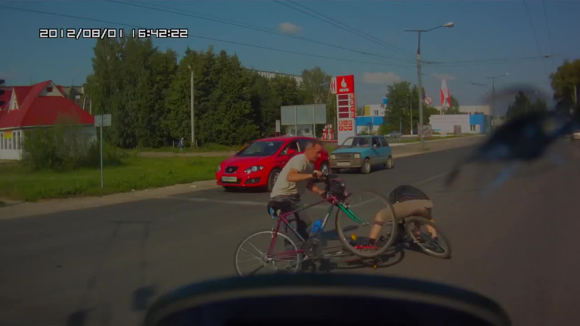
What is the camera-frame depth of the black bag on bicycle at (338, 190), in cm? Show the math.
Edges: (338, 178), (338, 199)
Actual size across the line of sight ≈ 25.2 cm
Size in the image = 199 − 178 = 21 px
Focal length ≈ 500 px
Depth = focal length × actual size / size in the image = 500 × 25.2 / 21 = 600.0 cm
